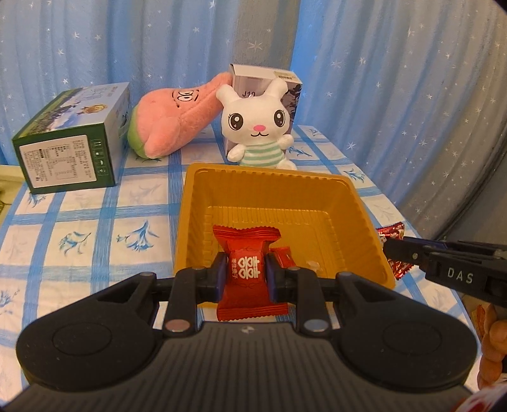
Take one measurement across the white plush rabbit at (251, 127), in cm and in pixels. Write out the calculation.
Real span ~ 11.9 cm
Endpoints: (222, 131), (289, 123)
Span in pixels = sqrt((289 - 222)**2 + (131 - 123)**2) = 67 px
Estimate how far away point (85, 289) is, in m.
0.241
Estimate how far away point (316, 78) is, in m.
0.620
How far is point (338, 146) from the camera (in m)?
0.738
